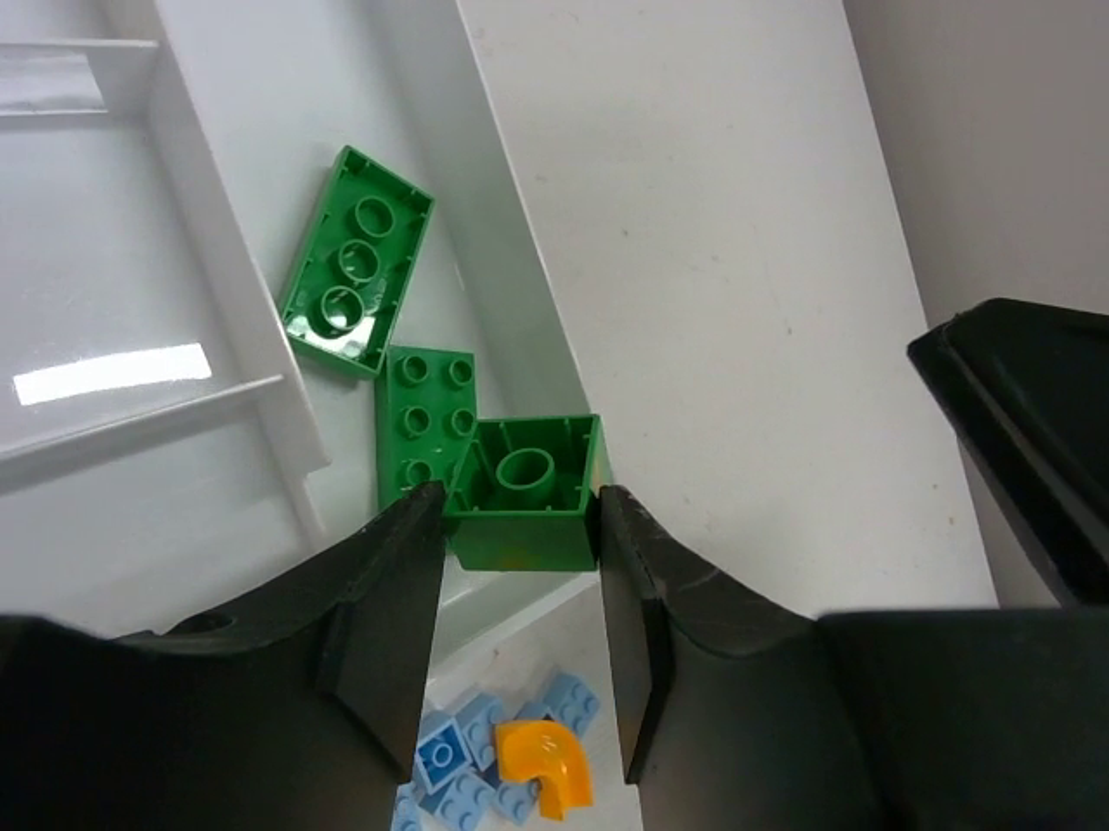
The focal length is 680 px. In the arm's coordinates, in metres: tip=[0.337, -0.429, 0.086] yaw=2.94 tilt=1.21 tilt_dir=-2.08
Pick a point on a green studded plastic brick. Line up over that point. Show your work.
Green studded plastic brick: pixel (343, 295)
Where the gripper would land: (531, 499)
Gap right in the image ≈ -0.022 m
Gap up in the image ≈ 0.064 m
Image right, in the arm's axes = (cos(yaw), sin(yaw)) = (cos(2.94), sin(2.94)) = (-0.980, 0.200)
Image up, in the arm's axes = (-sin(yaw), cos(yaw)) = (-0.200, -0.980)
Move = gap right * image right + gap up * image up = -0.022 * (-0.980, 0.200) + 0.064 * (-0.200, -0.980) = (0.009, -0.067) m
Target = tip + move = (0.337, -0.429) + (0.009, -0.067) = (0.346, -0.496) m
Distance to move = sqrt(0.009^2 + (-0.067)^2) = 0.068 m
Lined up to begin with (within 0.02 m)? 0.068 >= 0.02, so no
